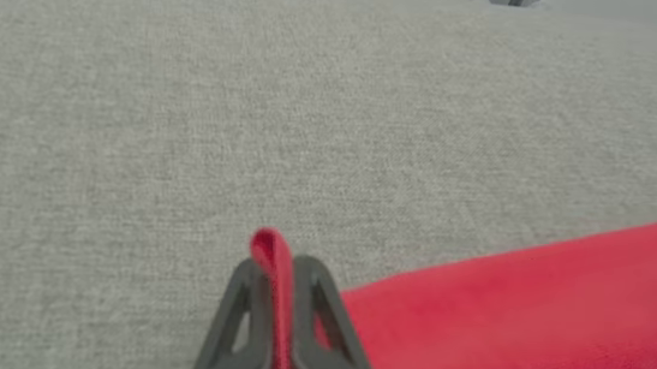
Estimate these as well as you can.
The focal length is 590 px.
The segment joining the surface at 118,254 and the surface at 593,142 has a length of 15.4 cm.
The range from the camera to the surface at 89,142 is 15.5 cm.
The surface at 502,89 appears at a camera distance of 21.7 cm.
